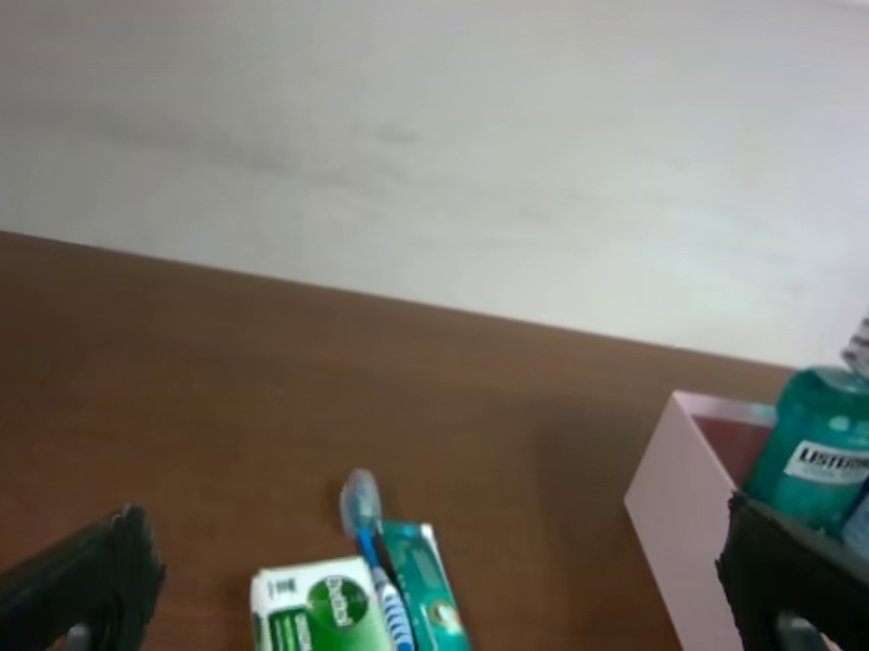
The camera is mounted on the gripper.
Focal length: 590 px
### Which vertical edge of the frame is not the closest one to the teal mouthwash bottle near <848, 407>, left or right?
left

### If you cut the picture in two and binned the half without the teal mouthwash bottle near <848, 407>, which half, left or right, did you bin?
left

